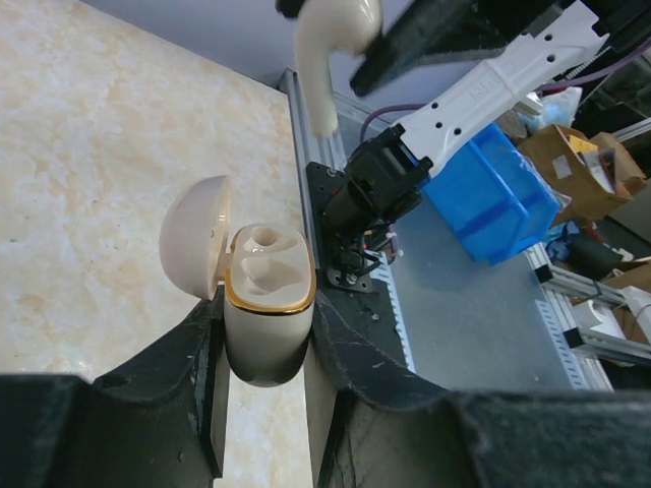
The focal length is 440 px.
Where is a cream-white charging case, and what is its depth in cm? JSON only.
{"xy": [265, 268], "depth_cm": 10.5}
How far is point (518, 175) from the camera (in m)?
0.76
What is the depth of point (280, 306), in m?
0.10
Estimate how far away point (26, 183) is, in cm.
39.4
